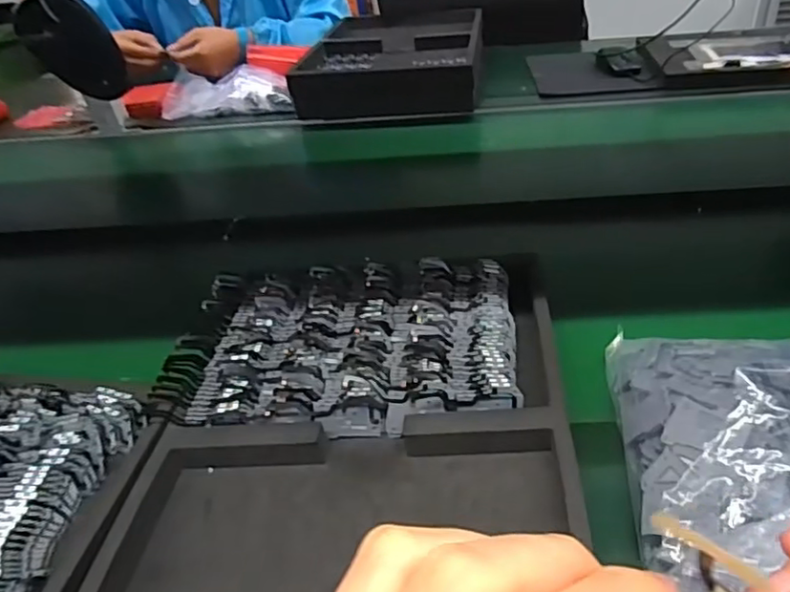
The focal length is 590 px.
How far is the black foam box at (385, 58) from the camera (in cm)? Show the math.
Opposite edges: (287, 76), (480, 66)
True span ≈ 34.1 cm
Span in the image = √((480 - 287)² + (76 - 66)²) = 193 px
Distance = focal length × true span / span in the image = 590 × 34.1 / 193 = 104.2 cm
